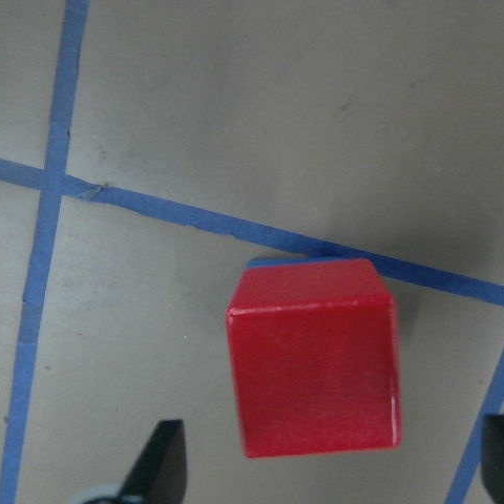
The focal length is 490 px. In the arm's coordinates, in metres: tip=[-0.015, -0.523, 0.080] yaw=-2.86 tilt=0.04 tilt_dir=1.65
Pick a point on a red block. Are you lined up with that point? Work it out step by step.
Red block: pixel (311, 326)
Spot straight below the gripper: (329, 427)
Gap right in the image ≈ -0.006 m
Gap up in the image ≈ 0.038 m
Image right, in the arm's axes = (cos(yaw), sin(yaw)) = (cos(-2.86), sin(-2.86)) = (-0.961, -0.278)
Image up, in the arm's axes = (-sin(yaw), cos(yaw)) = (0.278, -0.961)
Move = gap right × image right + gap up × image up = -0.006 × (-0.961, -0.278) + 0.038 × (0.278, -0.961) = (0.016, -0.035) m
Goal = tip + move = (-0.015, -0.523) + (0.016, -0.035) = (0.001, -0.558) m
Distance to move = √(0.016² + (-0.035)²) = 0.038 m
Lined up (within 0.02 m)? 0.038 ≥ 0.02, so no
